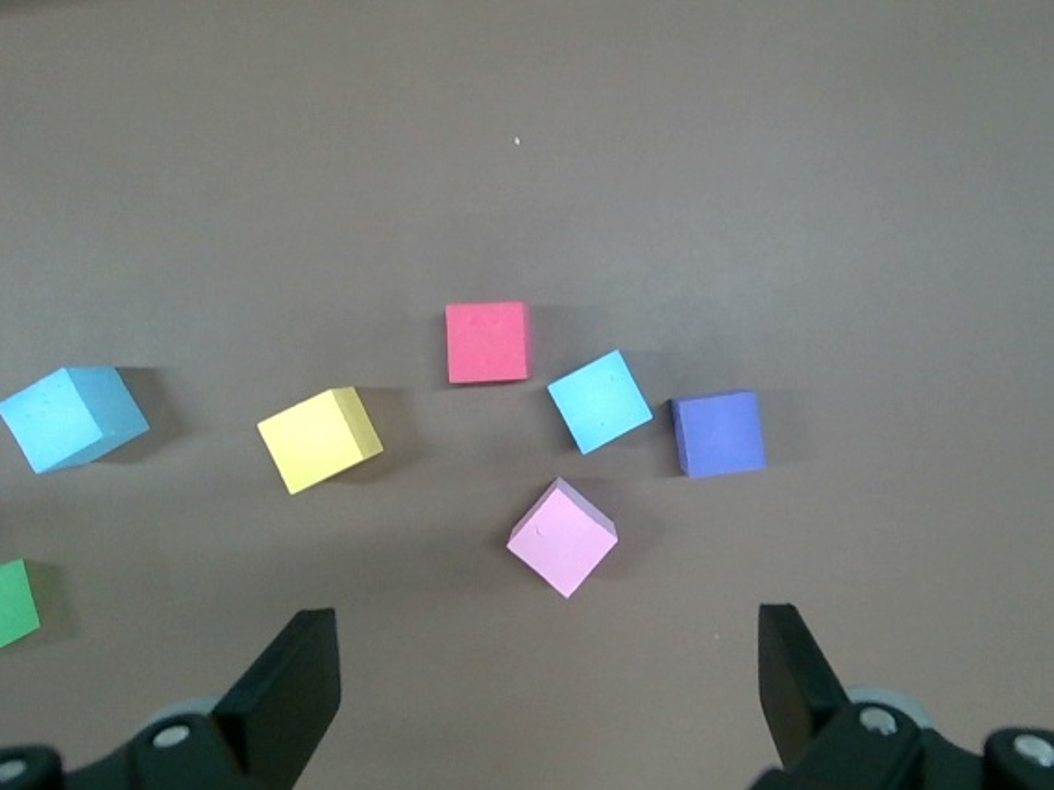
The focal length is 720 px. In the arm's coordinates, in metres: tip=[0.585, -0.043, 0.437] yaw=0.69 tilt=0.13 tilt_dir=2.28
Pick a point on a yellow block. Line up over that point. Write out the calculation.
Yellow block: pixel (322, 437)
Where the gripper would land: (579, 443)
Error right in the image ≈ -0.194 m
Error up in the image ≈ 0.007 m
Image right, in the arm's axes = (cos(yaw), sin(yaw)) = (cos(0.69), sin(0.69)) = (0.771, 0.637)
Image up, in the arm's axes = (-sin(yaw), cos(yaw)) = (-0.637, 0.771)
Move = error right × image right + error up × image up = -0.194 × (0.771, 0.637) + 0.007 × (-0.637, 0.771) = (-0.154, -0.118) m
New position = tip + move = (0.585, -0.043) + (-0.154, -0.118) = (0.431, -0.161) m
Distance to move = √((-0.154)² + (-0.118)²) = 0.194 m
Already lined up (within 0.02 m)? 0.194 ≥ 0.02, so no
